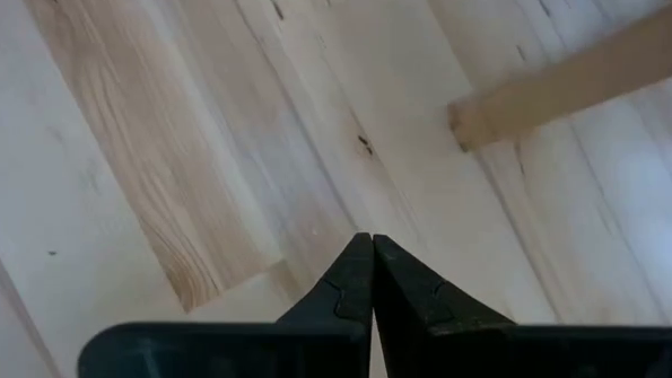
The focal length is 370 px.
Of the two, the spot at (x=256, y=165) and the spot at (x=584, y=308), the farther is the spot at (x=584, y=308).
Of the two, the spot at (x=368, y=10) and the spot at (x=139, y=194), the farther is the spot at (x=368, y=10).
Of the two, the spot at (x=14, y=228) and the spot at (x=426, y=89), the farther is the spot at (x=426, y=89).
